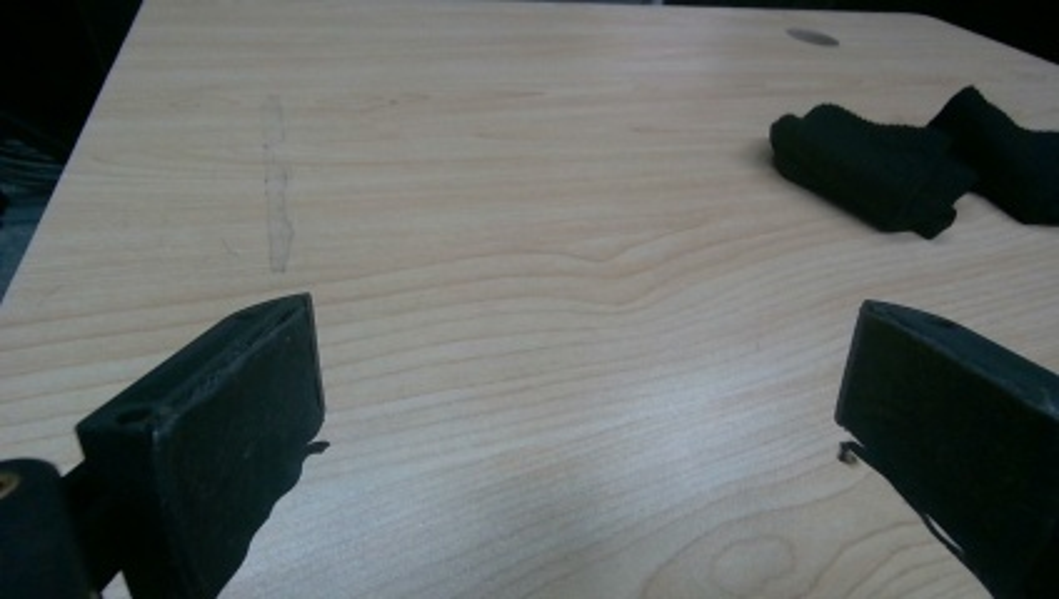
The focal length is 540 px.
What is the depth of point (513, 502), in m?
0.140
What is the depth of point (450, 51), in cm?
37.3
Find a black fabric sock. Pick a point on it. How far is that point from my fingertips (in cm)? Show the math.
Where the fingertips would meet: pixel (575, 335), depth ≈ 11.4 cm
Black fabric sock: pixel (877, 168), depth ≈ 25.6 cm
Ahead = object depth − fingertip depth = 25.6 − 11.4 = 14.2 cm
Right of the fingertips ≈ 15.6 cm
Down from the fingertips ≈ -7.0 cm
Total distance = √(ahead² + right² + down²) = √(14.2² + 15.6² + (-7.0)²) = 22.2 cm
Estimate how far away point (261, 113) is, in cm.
27.6
